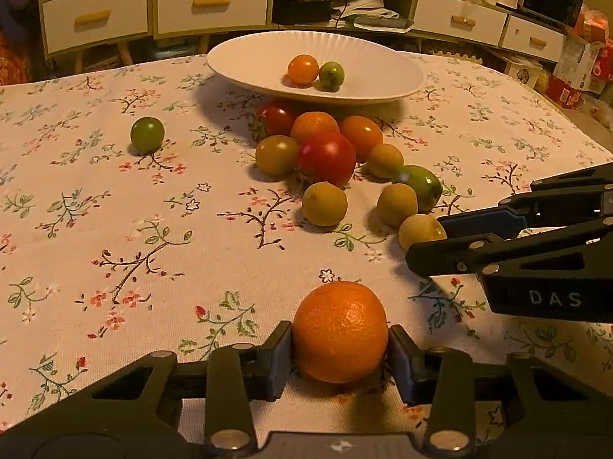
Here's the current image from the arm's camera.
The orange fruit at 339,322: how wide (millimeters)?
Close to 36 millimeters.

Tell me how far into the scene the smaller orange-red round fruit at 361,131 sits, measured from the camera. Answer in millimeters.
263 millimeters, roughly.

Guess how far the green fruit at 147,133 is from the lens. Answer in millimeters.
243 millimeters, roughly.

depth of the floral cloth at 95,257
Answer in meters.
About 0.179 meters from the camera.

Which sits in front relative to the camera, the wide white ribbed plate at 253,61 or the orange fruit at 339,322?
The orange fruit is closest.

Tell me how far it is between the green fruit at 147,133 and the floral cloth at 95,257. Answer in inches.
Around 4.4 inches, point to point.

